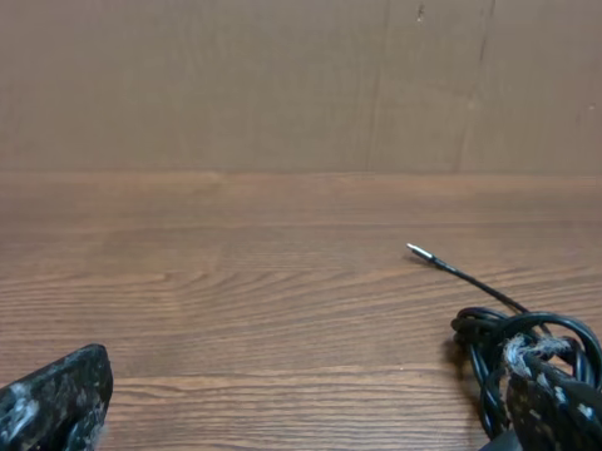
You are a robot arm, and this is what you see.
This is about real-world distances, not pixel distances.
Q: If I drew a straight line from the spot at x=365, y=174 to the spot at x=433, y=46, how long would it be?
A: 200 millimetres
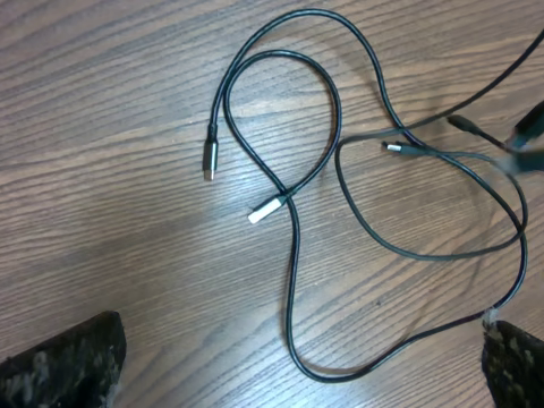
Q: If I drew a straight line from the spot at x=152, y=64 to the spot at x=291, y=130, how long would it be?
A: 117 millimetres
